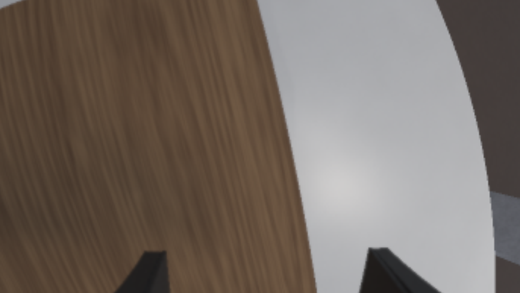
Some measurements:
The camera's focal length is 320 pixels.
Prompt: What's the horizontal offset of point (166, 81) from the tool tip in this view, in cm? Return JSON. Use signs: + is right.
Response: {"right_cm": -3.2}

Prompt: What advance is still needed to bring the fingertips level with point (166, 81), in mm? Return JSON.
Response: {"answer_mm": 35}

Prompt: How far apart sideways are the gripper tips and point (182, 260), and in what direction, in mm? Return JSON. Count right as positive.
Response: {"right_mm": -29}

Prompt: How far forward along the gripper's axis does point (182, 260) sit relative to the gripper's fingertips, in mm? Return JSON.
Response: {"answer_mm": 30}

